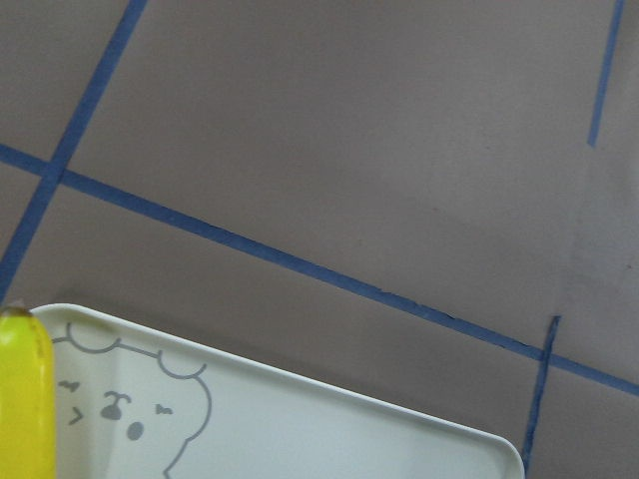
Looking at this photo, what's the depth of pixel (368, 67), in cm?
36.7 centimetres

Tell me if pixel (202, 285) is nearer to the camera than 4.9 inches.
no

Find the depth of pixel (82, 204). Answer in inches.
11.2 inches

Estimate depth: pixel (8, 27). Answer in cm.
28.2 centimetres

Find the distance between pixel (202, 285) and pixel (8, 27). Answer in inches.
7.8 inches

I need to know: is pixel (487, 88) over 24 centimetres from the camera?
yes

